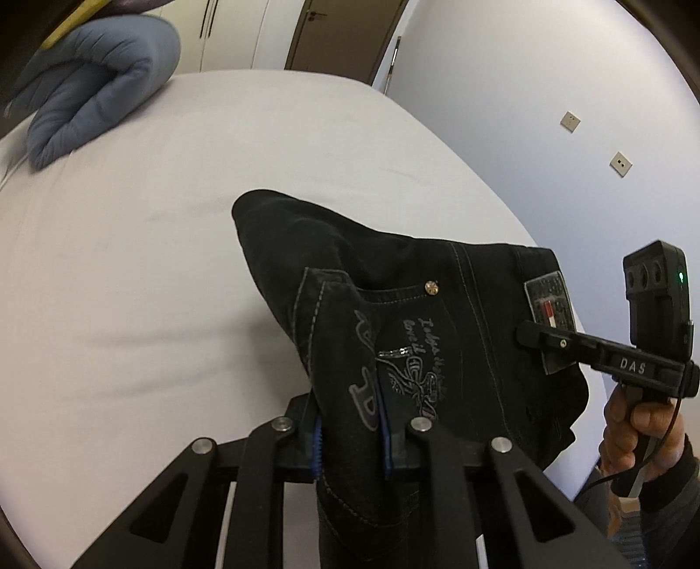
camera proximity the surface at 239,463 vs the surface at 157,194: The surface at 239,463.
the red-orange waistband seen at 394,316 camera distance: Not in view.
